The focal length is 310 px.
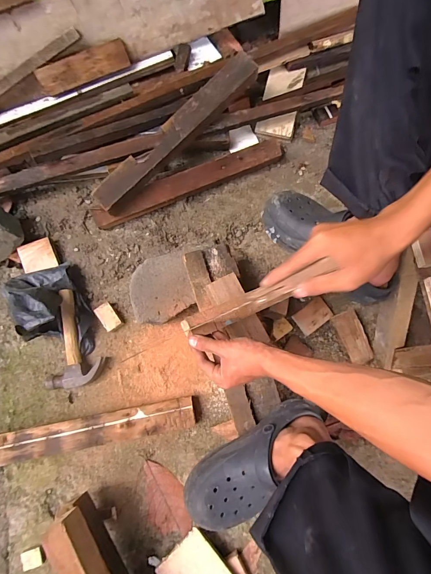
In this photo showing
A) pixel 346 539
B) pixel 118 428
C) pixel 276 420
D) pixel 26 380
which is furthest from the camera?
pixel 26 380

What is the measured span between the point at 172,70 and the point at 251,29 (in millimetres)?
257

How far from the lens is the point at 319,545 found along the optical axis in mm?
313

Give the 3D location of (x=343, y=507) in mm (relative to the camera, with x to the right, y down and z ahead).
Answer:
(138, 238, 329)

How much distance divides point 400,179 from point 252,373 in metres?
0.341

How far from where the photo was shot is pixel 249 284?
0.733m

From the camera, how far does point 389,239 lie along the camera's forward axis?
318 millimetres

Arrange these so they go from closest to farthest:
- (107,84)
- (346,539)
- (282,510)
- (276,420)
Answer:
1. (346,539)
2. (282,510)
3. (276,420)
4. (107,84)

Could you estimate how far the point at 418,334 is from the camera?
0.709 meters

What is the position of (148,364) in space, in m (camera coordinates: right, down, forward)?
(-0.149, 0.173, 0.697)

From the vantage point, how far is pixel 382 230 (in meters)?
0.319

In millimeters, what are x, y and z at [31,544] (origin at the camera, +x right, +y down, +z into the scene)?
(-358, 503, 610)

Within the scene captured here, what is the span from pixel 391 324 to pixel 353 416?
1.211 ft

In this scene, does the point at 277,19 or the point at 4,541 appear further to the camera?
the point at 277,19

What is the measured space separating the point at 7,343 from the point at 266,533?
2.158ft

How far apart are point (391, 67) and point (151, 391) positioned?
0.679m

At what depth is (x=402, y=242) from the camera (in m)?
0.316

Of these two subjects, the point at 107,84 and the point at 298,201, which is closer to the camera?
the point at 298,201

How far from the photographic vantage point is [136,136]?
0.771 metres

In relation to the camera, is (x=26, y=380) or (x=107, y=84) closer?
(x=26, y=380)

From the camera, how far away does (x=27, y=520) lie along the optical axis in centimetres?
62.7

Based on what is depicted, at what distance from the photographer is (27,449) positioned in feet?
1.996

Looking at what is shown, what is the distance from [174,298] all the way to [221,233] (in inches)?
9.27
